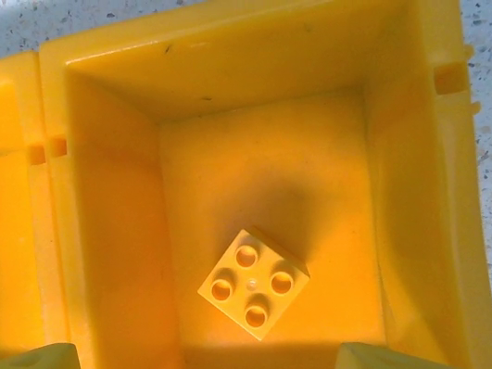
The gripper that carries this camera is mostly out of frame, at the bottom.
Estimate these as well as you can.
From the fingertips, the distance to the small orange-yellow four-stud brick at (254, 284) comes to 5.0 centimeters.
